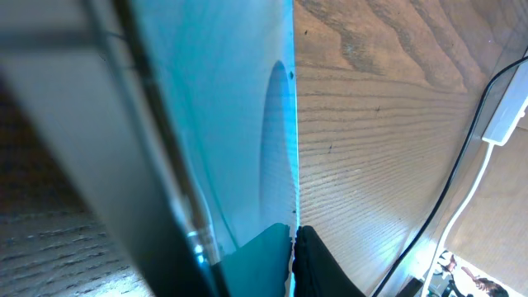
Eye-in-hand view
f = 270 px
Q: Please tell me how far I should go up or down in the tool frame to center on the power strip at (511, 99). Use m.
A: down: 0.027 metres
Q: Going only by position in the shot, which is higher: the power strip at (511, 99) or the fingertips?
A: the power strip at (511, 99)
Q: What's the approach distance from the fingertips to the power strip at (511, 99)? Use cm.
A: 28.6 centimetres
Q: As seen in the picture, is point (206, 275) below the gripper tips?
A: yes
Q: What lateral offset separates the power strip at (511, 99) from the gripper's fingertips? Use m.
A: right: 0.335 metres
